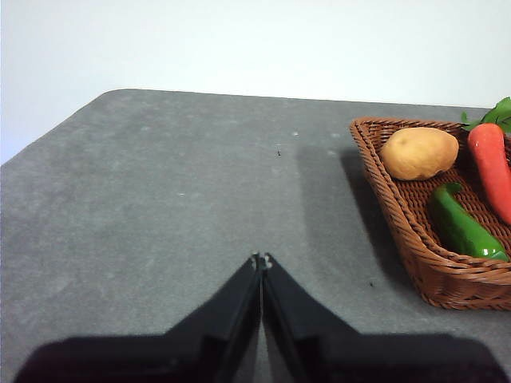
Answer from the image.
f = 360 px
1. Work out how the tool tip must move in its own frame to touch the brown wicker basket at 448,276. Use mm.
123 mm right / 65 mm down / 91 mm forward
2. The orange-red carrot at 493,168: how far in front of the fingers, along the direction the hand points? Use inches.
About 10.4 in
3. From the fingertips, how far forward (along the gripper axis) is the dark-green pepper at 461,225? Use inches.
About 6.6 in
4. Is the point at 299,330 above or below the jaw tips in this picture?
Below
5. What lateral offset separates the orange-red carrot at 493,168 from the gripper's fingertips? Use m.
0.251 m right
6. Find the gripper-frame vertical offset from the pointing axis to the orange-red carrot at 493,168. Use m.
0.043 m down
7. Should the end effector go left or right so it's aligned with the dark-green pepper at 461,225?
Right
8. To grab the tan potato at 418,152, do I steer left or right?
Right
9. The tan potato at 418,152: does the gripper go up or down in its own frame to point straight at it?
Down
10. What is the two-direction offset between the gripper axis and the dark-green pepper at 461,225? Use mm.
172 mm right / 65 mm down
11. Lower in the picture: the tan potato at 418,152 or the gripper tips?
The gripper tips
